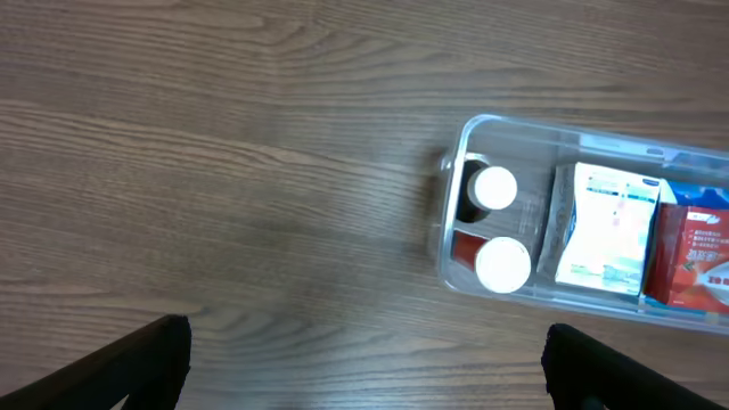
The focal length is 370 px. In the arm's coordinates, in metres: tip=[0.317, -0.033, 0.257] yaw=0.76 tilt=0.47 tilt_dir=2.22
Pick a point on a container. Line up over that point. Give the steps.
Container: pixel (522, 146)
Going straight down, the gripper lands at: (348, 244)
Error right in the image ≈ 0.172 m
Error up in the image ≈ 0.100 m
Image right, in the arm's axes = (cos(yaw), sin(yaw)) = (cos(0.76), sin(0.76)) = (0.725, 0.689)
Image up, in the arm's axes = (-sin(yaw), cos(yaw)) = (-0.689, 0.725)
Move = error right * image right + error up * image up = 0.172 * (0.725, 0.689) + 0.100 * (-0.689, 0.725) = (0.056, 0.191) m
New position = tip + move = (0.317, -0.033) + (0.056, 0.191) = (0.373, 0.158) m
Distance to move = sqrt(0.056^2 + 0.191^2) = 0.199 m
Lined up before moving (within 0.02 m)? 0.199 >= 0.02, so no
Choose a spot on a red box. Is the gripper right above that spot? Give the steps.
Red box: pixel (687, 284)
Going straight down, the gripper lands at: (348, 244)
Error right in the image ≈ 0.286 m
Error up in the image ≈ -0.026 m
Image right, in the arm's axes = (cos(yaw), sin(yaw)) = (cos(0.76), sin(0.76)) = (0.725, 0.689)
Image up, in the arm's axes = (-sin(yaw), cos(yaw)) = (-0.689, 0.725)
Move = error right * image right + error up * image up = 0.286 * (0.725, 0.689) + (-0.026) * (-0.689, 0.725) = (0.225, 0.178) m
New position = tip + move = (0.317, -0.033) + (0.225, 0.178) = (0.542, 0.145) m
Distance to move = sqrt(0.225^2 + 0.178^2) = 0.287 m
Lined up (within 0.02 m)? 0.287 >= 0.02, so no
